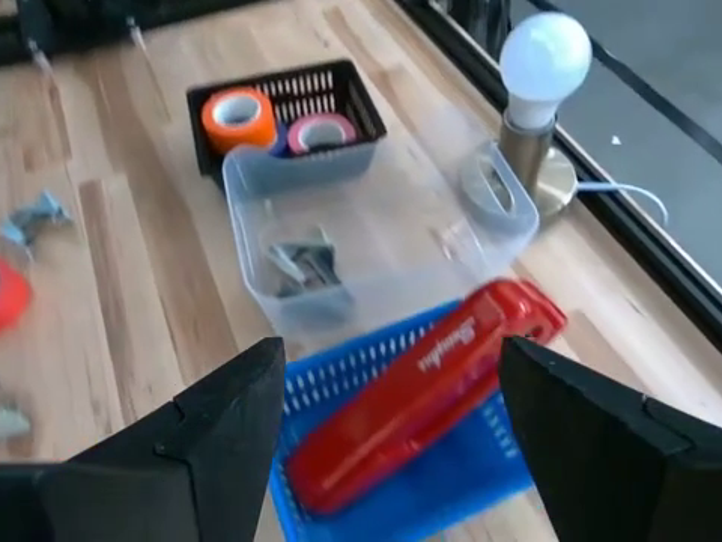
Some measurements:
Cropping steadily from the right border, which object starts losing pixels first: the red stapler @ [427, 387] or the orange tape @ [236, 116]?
the red stapler
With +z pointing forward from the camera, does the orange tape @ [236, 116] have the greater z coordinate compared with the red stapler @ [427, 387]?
yes
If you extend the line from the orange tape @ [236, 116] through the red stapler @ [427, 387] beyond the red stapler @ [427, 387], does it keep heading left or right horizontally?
right
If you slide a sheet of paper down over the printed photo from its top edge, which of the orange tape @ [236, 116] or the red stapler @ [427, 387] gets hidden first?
the orange tape
